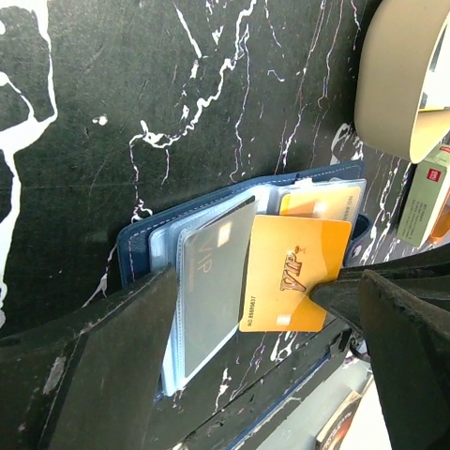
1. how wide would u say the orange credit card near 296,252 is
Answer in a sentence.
The orange credit card near 296,252 is approximately 2.0 in in width.
